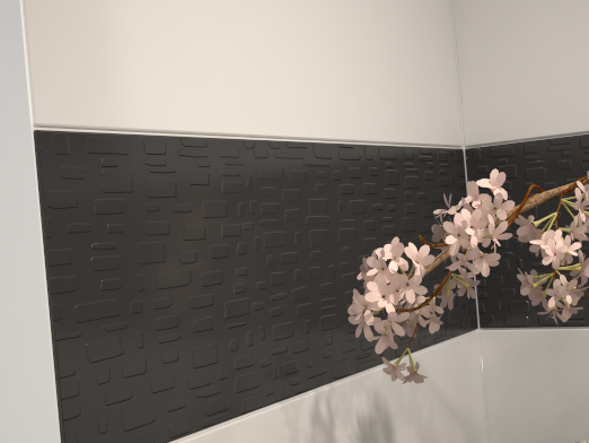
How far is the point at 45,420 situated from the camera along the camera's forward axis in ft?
2.58

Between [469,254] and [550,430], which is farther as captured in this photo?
[550,430]

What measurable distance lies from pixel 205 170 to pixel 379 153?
38 cm

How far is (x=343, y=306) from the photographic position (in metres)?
1.18

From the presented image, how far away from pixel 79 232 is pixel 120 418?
0.16m

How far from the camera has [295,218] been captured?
1104 millimetres

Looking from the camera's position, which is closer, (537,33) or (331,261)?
(331,261)

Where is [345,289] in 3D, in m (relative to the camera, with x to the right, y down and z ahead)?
(0.06, 0.08, 1.19)

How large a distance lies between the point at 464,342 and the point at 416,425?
8.0 inches

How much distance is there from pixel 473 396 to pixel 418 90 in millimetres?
464

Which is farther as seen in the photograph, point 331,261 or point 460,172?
point 460,172

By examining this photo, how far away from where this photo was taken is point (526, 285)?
3.45 feet

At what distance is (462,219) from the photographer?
1034 millimetres

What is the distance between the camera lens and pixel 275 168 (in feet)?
3.54

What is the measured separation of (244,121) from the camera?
3.39ft

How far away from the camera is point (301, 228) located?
1.11 metres

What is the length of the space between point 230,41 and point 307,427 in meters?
0.42

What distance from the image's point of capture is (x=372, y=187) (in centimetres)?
127

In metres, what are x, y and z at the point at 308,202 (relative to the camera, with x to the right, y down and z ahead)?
(0.02, -0.02, 1.13)

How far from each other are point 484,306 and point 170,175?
0.76 metres

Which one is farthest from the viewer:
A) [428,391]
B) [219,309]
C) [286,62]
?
[428,391]

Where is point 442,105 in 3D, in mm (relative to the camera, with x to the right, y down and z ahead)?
(219, -171, 1485)

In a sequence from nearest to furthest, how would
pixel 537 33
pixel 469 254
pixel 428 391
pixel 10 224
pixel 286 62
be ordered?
pixel 10 224 < pixel 469 254 < pixel 286 62 < pixel 428 391 < pixel 537 33
